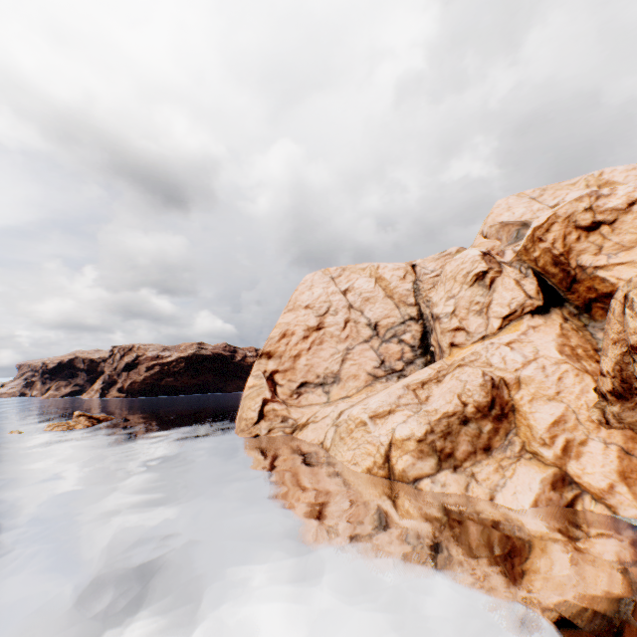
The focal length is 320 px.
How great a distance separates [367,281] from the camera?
58.2 metres

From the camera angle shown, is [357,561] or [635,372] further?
[635,372]

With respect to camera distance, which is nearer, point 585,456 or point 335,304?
point 585,456

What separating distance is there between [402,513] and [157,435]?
35097mm

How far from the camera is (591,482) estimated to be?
64.8ft

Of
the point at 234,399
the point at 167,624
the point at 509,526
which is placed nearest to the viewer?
the point at 167,624

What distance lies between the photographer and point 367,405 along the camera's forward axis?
101 ft

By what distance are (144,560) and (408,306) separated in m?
44.5

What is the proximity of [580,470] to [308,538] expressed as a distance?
699 inches

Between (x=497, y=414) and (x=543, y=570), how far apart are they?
12653 mm

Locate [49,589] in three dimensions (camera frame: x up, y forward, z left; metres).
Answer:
(-11.58, 13.59, 11.49)

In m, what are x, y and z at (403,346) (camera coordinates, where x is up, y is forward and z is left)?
(-4.38, 49.22, -13.15)

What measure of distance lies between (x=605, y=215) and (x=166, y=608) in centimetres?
4405

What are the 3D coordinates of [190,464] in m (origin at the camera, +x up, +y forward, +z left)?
(-13.66, 29.84, 11.98)

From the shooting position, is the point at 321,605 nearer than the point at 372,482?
Yes

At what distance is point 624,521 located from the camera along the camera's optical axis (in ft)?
58.3

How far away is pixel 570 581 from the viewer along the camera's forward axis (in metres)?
13.2

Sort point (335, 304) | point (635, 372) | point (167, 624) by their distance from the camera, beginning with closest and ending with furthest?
point (167, 624) < point (635, 372) < point (335, 304)

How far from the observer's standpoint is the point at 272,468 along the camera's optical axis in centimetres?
2811

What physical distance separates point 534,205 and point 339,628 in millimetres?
66138

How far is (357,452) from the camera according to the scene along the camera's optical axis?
27.6 metres

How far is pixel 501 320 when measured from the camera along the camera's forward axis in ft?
112

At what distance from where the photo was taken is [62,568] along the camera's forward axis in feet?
49.2
